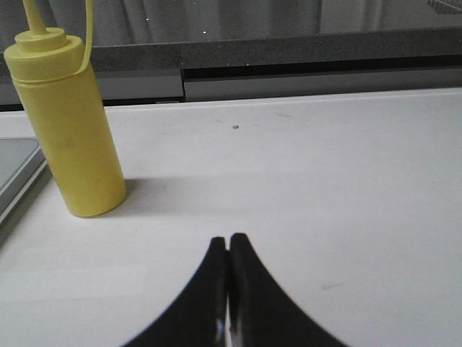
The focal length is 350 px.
The side-to-side move that centers the gripper on the bottle @ (68, 123) is 13.6 centimetres left.
Moving straight along its axis, the tool tip reaches the level of the bottle @ (68, 123) after 18.8 centimetres.
